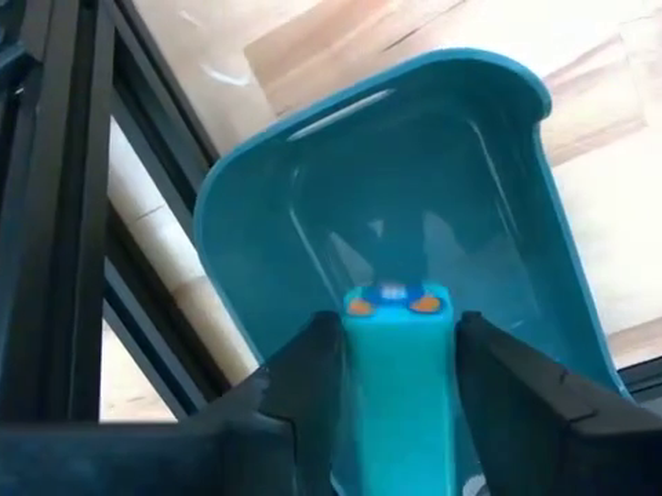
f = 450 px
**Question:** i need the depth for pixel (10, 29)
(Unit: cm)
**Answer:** Somewhere near 11.9 cm.

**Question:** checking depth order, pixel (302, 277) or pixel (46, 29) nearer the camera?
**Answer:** Pixel (46, 29), it seems.

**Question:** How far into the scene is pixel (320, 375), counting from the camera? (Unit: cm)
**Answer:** 7.5 cm, roughly.

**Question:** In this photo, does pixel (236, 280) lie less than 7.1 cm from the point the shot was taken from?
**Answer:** no

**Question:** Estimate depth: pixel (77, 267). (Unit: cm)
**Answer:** 10.2 cm, roughly.

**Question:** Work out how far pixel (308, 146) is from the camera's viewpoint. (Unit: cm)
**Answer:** It's 17.4 cm away.

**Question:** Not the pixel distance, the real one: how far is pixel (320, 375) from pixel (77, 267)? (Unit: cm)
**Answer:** ~6.3 cm

